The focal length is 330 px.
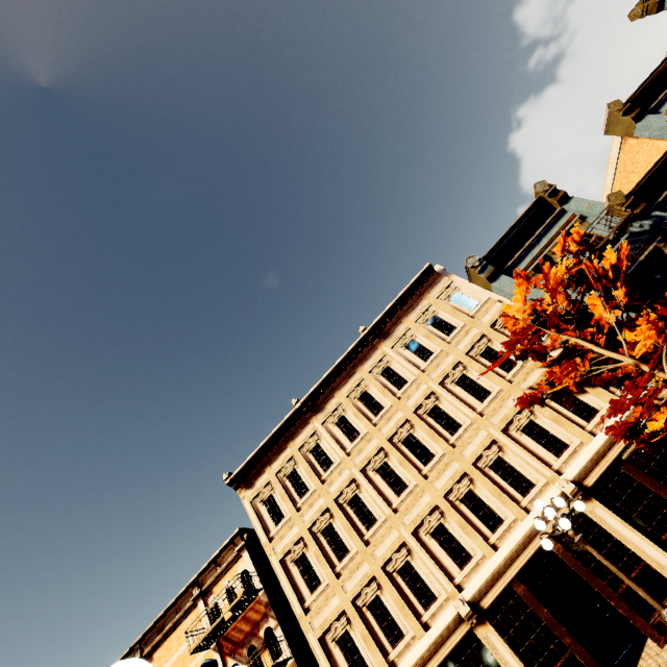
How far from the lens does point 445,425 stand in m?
13.6

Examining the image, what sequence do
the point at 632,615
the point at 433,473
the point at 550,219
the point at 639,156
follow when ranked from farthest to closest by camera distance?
the point at 639,156 > the point at 550,219 > the point at 433,473 > the point at 632,615

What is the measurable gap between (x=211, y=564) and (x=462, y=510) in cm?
1253

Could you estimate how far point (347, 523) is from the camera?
13383 mm

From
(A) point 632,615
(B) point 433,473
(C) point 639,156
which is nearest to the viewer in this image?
(A) point 632,615

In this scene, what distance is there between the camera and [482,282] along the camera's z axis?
15.5 meters

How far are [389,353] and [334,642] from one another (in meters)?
11.2

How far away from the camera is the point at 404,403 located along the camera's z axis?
14.8 meters

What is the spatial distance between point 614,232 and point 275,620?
2040 cm

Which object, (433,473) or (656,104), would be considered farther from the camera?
(656,104)

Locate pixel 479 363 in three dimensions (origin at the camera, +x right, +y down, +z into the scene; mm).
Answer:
(6239, 1266, 14211)

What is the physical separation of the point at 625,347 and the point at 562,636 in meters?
8.32

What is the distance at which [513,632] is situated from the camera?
986cm

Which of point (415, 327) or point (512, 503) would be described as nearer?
point (512, 503)

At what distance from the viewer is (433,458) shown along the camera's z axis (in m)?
13.3

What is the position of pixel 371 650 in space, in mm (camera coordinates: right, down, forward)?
(1265, 10556, 11094)

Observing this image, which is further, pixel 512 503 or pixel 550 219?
pixel 550 219

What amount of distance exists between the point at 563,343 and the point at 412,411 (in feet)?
21.1

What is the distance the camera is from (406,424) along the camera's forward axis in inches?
562

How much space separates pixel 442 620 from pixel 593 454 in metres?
7.12

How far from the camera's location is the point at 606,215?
46.0 feet

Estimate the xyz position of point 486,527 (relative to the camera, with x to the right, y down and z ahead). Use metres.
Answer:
(5.21, 6.63, 11.38)

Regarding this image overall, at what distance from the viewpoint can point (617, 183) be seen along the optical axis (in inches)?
723
